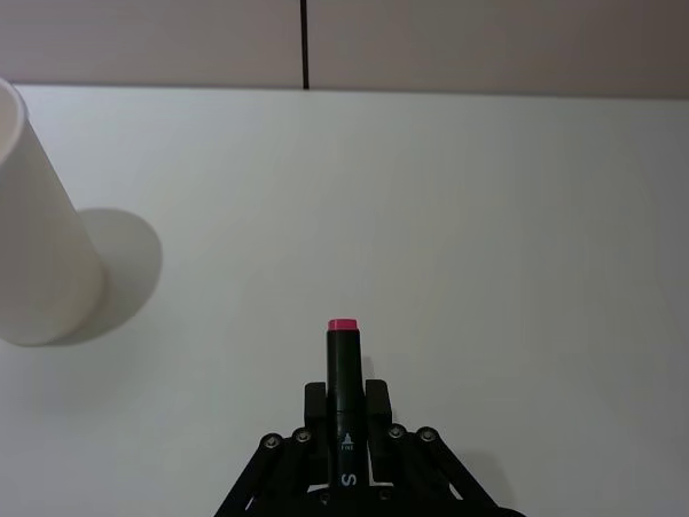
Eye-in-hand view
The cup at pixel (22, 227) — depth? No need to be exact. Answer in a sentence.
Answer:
As far as I can tell, the cup at pixel (22, 227) is 7 inches from the camera.
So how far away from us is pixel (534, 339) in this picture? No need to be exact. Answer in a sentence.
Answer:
Pixel (534, 339) sits 11 inches from the camera.
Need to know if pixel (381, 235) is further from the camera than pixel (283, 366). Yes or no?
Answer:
yes
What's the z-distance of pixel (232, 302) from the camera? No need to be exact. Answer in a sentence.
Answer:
The distance between the lens and pixel (232, 302) is 11 inches.
